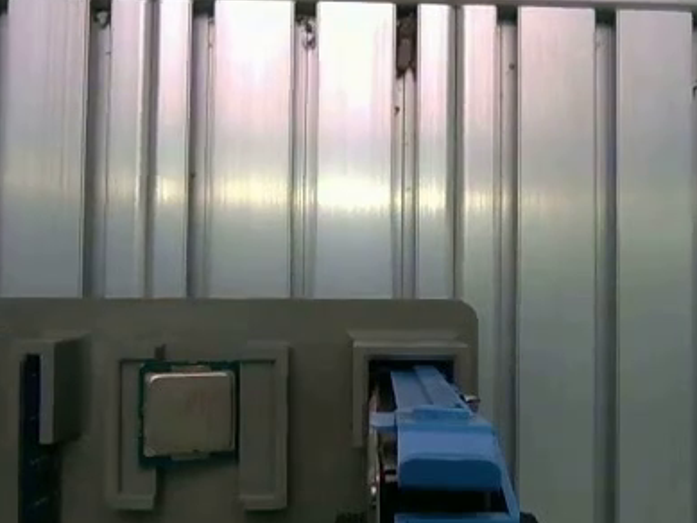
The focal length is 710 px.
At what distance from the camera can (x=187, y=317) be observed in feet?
0.888

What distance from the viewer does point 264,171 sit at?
0.281 metres

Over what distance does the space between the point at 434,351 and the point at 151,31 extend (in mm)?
168

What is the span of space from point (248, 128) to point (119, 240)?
6.6cm

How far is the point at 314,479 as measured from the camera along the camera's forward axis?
26.5 centimetres

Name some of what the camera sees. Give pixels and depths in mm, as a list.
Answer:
- chip [187, 411]: 259 mm

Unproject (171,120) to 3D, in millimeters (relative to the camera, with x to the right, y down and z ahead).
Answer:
(-69, -55, 282)

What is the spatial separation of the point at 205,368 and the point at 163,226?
58mm

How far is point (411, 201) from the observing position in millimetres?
281

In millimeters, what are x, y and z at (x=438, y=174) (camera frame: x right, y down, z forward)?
(35, -34, 280)

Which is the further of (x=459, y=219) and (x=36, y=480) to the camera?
(x=459, y=219)

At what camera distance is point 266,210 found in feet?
0.919

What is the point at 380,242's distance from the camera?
0.914 ft

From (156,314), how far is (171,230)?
0.033 metres

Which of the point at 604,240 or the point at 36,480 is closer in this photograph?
the point at 36,480

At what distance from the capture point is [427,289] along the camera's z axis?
0.278 m

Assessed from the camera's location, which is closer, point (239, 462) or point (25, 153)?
point (239, 462)

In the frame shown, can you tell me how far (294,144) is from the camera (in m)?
0.283
